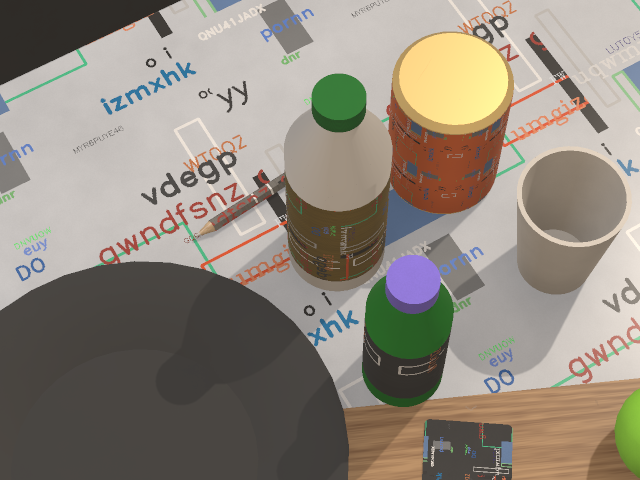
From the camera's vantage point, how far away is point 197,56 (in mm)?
1050

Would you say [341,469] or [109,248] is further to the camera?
[109,248]

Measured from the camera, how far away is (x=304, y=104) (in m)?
1.032

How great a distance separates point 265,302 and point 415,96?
0.525ft

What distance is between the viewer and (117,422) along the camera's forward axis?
92.4cm

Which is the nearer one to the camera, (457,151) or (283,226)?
(457,151)

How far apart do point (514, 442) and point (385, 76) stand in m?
0.276

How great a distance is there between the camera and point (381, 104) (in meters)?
1.032

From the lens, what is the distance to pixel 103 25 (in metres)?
1.212

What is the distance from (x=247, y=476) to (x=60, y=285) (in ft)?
0.561

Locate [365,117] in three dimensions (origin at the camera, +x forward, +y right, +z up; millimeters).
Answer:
(840, 25, 68)

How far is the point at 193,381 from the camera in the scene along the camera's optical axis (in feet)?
3.070

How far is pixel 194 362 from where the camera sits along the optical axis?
0.941 meters

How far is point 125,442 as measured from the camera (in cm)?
91.8

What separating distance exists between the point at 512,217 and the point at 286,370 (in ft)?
0.612

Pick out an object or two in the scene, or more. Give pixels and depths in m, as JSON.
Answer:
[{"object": "bottle", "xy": [406, 332], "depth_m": 0.843}]

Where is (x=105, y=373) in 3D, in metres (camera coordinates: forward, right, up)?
(0.938, -0.134, -0.083)

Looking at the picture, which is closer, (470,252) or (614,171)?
(614,171)
